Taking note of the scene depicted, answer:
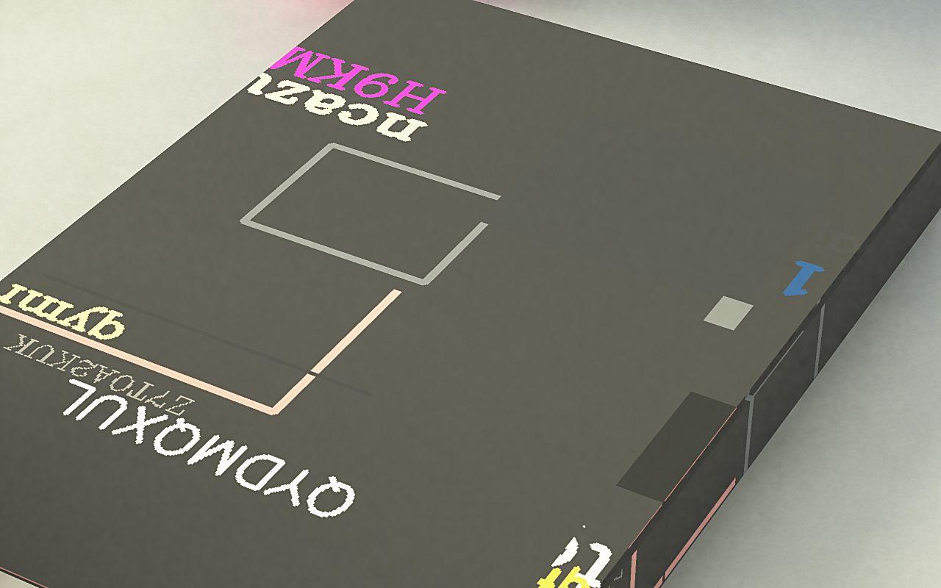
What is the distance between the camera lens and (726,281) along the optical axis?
0.457m

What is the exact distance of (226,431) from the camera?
42.0 cm

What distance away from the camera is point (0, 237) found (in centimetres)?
50.2

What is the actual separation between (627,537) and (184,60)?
0.214m

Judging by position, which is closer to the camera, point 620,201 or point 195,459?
point 195,459

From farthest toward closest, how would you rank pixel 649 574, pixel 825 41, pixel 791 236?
pixel 825 41, pixel 791 236, pixel 649 574

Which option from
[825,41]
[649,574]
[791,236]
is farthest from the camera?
[825,41]

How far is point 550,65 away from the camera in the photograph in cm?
52.4

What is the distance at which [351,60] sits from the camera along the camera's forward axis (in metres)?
0.525

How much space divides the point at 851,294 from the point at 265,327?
0.386 ft

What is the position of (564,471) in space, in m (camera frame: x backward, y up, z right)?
(-0.411, -0.031, 0.017)

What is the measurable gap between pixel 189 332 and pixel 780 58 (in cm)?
18.6

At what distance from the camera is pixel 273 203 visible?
1.571 feet

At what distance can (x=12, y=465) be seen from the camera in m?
0.412

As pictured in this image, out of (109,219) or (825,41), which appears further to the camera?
(825,41)

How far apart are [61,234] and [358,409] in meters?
0.083

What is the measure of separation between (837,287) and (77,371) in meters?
0.147

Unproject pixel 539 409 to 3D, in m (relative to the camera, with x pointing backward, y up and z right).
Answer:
(-0.425, -0.021, 0.012)

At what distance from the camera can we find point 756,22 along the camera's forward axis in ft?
1.893

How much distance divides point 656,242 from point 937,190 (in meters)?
0.074

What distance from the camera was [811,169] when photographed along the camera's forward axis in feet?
1.605

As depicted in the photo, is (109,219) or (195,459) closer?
(195,459)

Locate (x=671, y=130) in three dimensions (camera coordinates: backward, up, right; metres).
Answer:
(-0.501, 0.035, 0.043)
